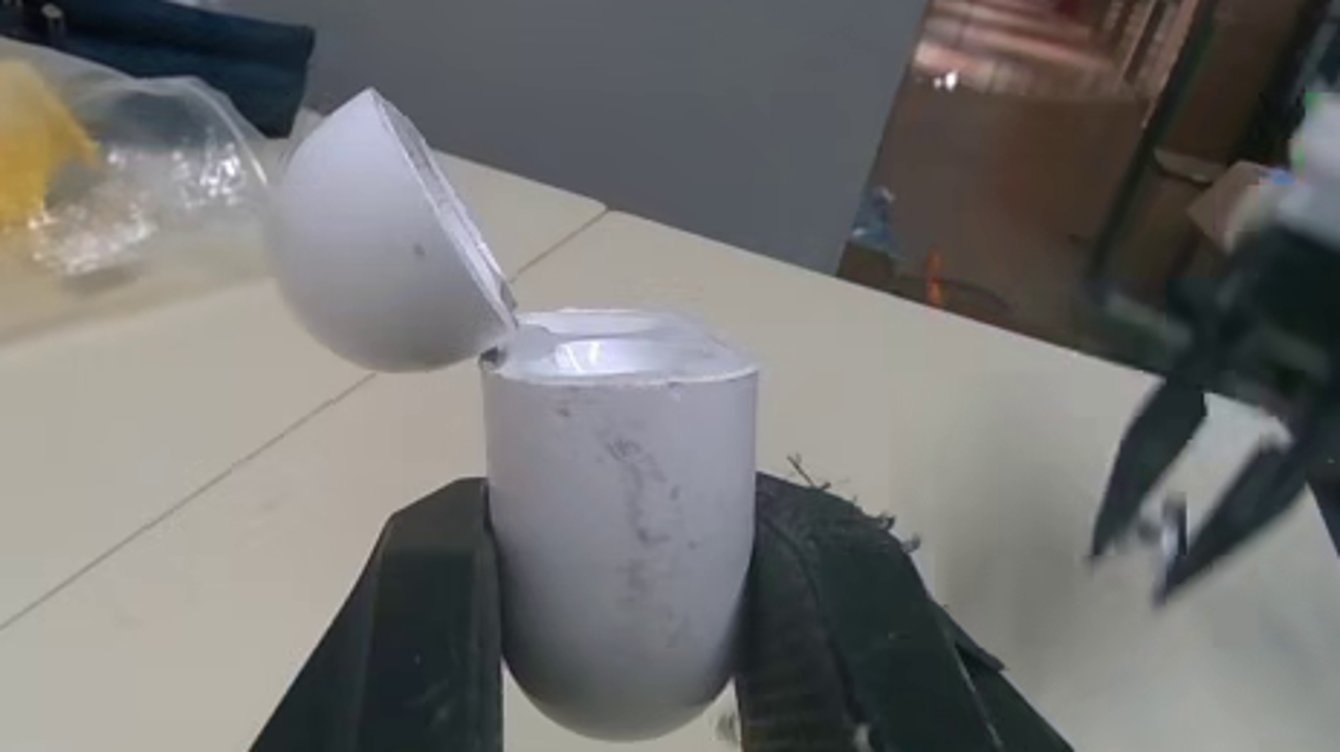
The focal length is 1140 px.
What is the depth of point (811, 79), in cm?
83.3
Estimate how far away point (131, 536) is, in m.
0.328
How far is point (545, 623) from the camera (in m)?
0.082
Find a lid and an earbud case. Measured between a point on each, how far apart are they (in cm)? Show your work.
Lid: pixel (371, 250), depth: about 8.8 cm
Earbud case: pixel (620, 533), depth: about 7.8 cm
Offset across the image: about 2.8 cm
Depth offset = 8.8 - 7.8 = 1.0 cm
Total distance = sqrt(offset across the image^2 + depth offset^2) = sqrt(2.8^2 + 1.0^2) = 3.0 cm
